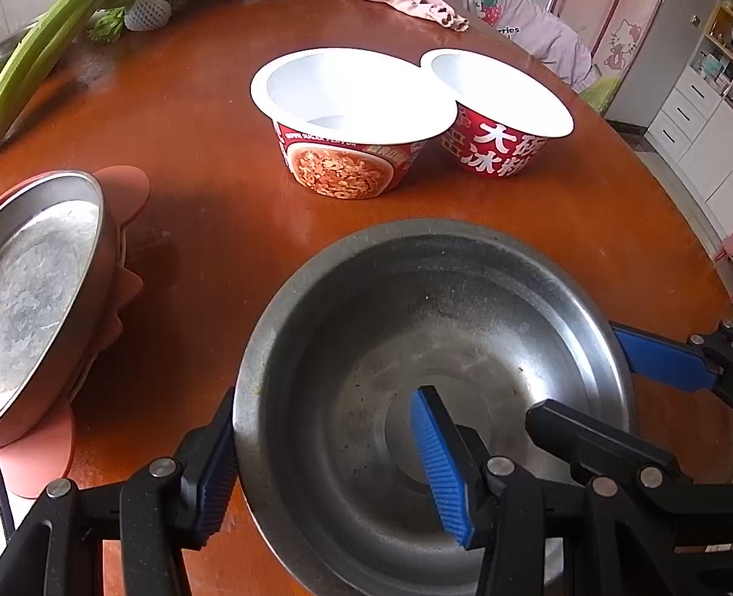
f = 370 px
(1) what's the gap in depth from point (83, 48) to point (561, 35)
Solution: roughly 53.5 centimetres
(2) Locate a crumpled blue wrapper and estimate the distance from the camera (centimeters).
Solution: I don't see the crumpled blue wrapper anywhere in the frame.
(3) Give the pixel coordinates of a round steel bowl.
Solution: (359, 400)
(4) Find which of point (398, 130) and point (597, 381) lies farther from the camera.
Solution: point (398, 130)
